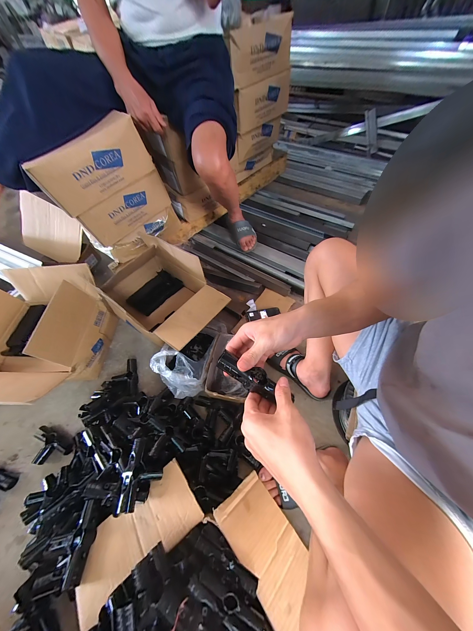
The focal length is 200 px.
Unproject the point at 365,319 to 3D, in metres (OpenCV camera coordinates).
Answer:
(0.236, 0.007, 0.373)

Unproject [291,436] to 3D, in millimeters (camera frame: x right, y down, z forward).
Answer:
(63, 138, 232)

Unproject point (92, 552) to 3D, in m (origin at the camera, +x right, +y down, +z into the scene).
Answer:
(-0.308, 0.507, 0.437)

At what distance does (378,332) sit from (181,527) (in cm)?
60.7

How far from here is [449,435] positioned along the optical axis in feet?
0.727

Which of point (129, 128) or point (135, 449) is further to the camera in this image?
point (129, 128)

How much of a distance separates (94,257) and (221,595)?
135.0 cm

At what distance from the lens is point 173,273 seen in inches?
37.51

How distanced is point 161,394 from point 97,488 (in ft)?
0.924

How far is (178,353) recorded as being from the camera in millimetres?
647

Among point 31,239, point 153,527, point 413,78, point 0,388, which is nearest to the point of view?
point 153,527

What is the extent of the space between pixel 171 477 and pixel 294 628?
335 mm

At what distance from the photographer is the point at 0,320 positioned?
751 mm

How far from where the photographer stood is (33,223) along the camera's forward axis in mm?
1005

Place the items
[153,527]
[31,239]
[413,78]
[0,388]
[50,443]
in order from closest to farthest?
[153,527] → [0,388] → [50,443] → [31,239] → [413,78]

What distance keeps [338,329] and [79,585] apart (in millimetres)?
704

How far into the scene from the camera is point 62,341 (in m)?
0.659

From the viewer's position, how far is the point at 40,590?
0.432 meters

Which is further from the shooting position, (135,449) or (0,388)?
(0,388)

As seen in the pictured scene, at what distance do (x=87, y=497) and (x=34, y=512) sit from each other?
0.219m

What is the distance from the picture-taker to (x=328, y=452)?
54.1 centimetres

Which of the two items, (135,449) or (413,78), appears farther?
(413,78)

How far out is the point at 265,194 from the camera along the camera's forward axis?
4.095ft
